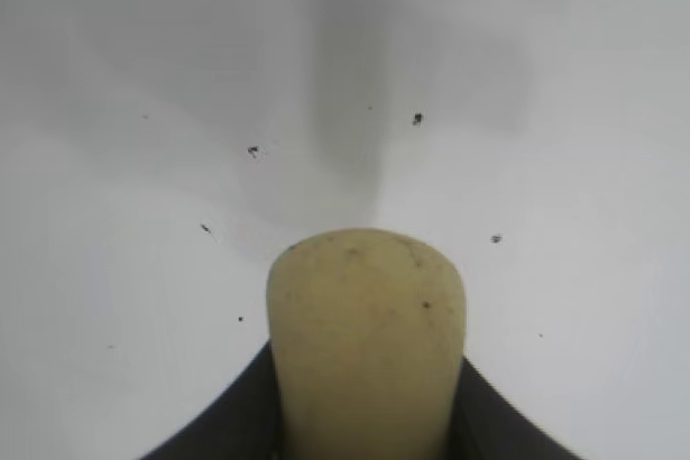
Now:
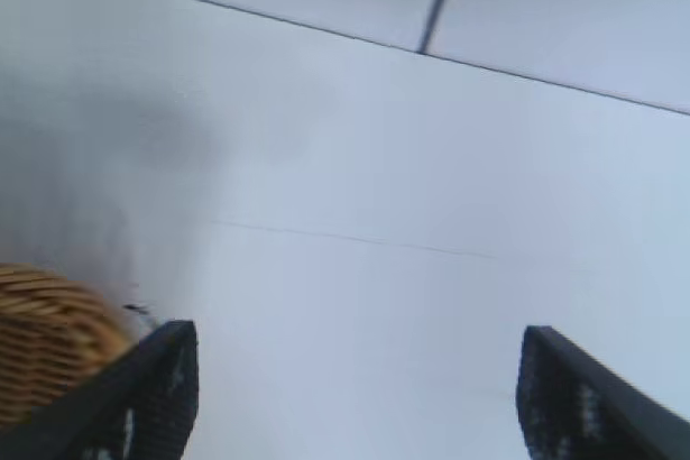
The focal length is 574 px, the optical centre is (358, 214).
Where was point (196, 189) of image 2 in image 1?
out of view
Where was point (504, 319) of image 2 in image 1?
out of view
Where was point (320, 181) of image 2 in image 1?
out of view
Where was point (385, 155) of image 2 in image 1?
out of view
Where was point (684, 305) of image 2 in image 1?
out of view
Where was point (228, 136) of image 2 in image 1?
out of view
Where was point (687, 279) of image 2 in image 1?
out of view
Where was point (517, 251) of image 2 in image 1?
out of view
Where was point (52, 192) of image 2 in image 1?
out of view
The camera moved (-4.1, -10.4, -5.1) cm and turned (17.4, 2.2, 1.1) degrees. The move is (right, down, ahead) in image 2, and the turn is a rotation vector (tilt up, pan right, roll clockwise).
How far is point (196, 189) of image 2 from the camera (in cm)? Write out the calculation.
Same point in image 1: out of view, so can't triangulate
Depth by eye ≈ 31.6 cm
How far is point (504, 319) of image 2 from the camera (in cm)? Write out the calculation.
Same point in image 1: out of view, so can't triangulate
Depth by eye ≈ 31.0 cm
